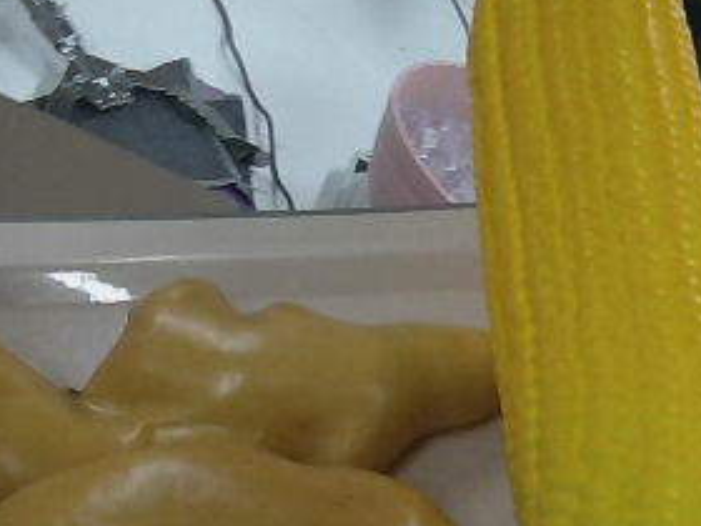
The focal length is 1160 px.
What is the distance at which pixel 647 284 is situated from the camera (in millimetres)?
172

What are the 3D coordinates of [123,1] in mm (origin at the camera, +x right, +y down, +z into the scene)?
(-173, -198, 904)

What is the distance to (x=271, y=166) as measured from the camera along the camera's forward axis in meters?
0.849

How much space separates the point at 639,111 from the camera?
0.602 feet

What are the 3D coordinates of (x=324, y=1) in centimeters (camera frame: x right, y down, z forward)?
(-2.4, -23.2, 106.9)

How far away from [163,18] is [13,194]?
0.405m

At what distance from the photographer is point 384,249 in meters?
0.239

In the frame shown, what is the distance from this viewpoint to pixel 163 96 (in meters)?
0.829

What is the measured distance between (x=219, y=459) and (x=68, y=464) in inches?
0.93

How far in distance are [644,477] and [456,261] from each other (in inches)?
3.34

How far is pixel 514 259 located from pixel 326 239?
6.6 cm

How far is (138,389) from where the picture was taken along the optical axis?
19.2 cm

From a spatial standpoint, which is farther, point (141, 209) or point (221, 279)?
point (141, 209)

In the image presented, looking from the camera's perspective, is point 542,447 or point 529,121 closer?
point 542,447

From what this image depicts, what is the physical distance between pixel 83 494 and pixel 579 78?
0.327 ft

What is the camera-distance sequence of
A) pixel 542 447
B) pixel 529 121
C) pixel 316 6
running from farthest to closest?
pixel 316 6
pixel 529 121
pixel 542 447

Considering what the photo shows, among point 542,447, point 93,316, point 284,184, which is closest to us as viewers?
point 542,447

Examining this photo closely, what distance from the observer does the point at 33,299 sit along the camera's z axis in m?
0.232

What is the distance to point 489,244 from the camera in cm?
18.7

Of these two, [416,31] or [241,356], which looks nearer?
[241,356]

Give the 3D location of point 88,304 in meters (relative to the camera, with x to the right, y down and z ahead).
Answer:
(-0.052, 0.008, 0.232)

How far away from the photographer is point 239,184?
0.803m
